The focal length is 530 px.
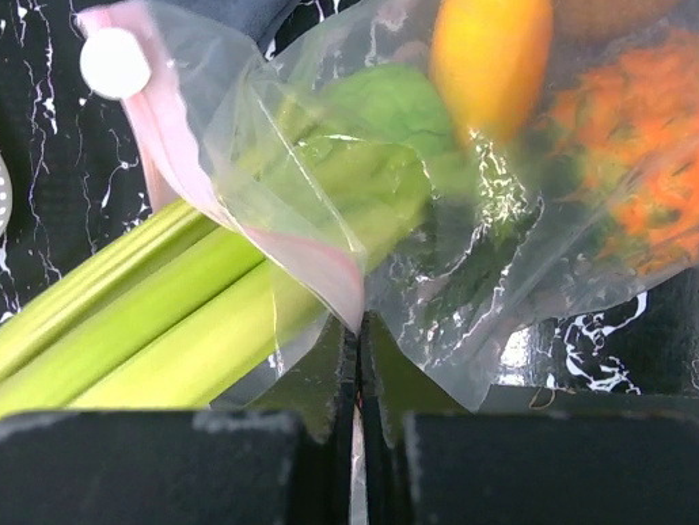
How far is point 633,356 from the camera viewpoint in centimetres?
31.1

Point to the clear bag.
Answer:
[468, 221]

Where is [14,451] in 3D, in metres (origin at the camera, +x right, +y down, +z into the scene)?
(-0.021, 0.012, 0.034)

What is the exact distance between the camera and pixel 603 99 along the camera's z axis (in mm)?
272

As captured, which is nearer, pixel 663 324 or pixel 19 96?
pixel 663 324

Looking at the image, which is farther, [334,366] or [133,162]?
[133,162]

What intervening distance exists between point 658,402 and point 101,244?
0.401m

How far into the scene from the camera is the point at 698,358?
30.0cm

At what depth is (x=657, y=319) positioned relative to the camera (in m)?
0.303

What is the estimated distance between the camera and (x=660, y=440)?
33 millimetres

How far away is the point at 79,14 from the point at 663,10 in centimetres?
38.0

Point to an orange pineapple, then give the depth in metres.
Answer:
(672,152), 0.261 metres

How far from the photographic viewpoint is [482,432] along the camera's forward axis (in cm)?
3.4

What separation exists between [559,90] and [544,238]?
79 mm

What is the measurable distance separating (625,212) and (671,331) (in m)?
0.083

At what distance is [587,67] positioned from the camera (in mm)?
275

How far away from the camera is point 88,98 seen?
1.288ft

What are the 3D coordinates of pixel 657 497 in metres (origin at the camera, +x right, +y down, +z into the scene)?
(0.018, 0.014, 0.031)

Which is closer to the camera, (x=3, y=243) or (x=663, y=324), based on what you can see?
(x=663, y=324)
